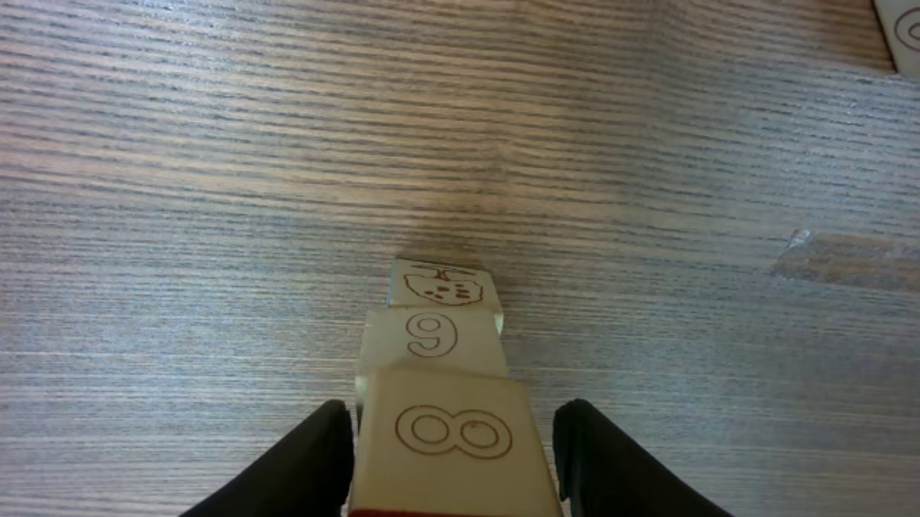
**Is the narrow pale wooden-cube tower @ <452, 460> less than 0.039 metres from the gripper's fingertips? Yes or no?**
Yes.

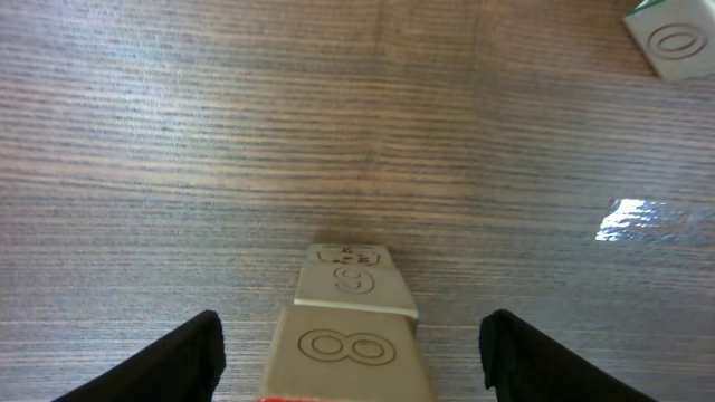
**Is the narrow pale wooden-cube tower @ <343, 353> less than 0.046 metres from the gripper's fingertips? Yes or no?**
Yes.

